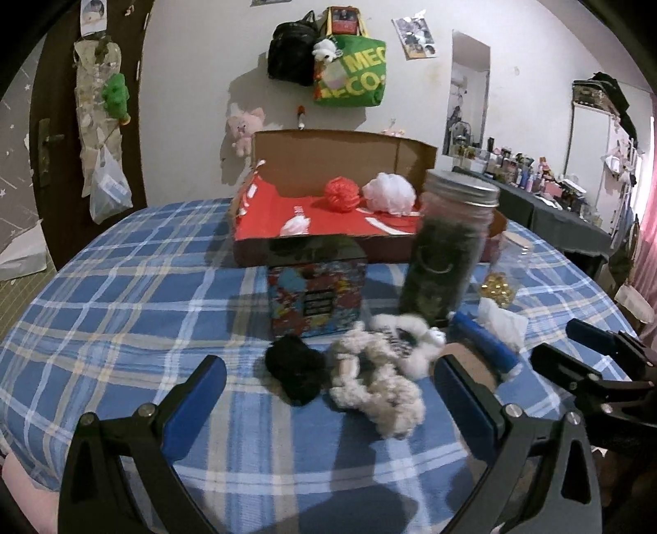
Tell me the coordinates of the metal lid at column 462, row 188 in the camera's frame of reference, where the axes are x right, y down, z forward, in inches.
(3.3, -2.4, 5.4)

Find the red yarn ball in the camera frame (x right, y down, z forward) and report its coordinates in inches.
(0.8, -6.0, 15.4)

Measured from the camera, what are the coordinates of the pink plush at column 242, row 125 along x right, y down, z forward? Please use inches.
(-16.0, -29.8, 38.1)

